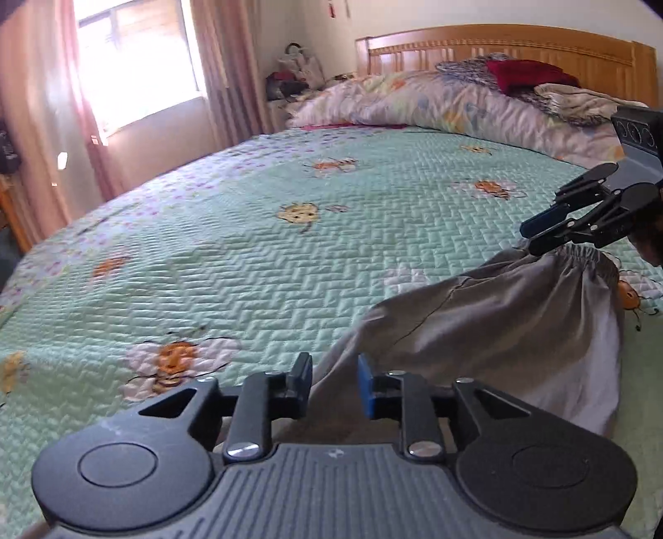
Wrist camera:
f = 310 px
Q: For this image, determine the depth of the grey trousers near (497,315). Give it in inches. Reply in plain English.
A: The z-distance from the camera to the grey trousers near (497,315) is 9.1 inches.
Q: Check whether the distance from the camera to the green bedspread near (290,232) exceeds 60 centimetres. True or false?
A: False
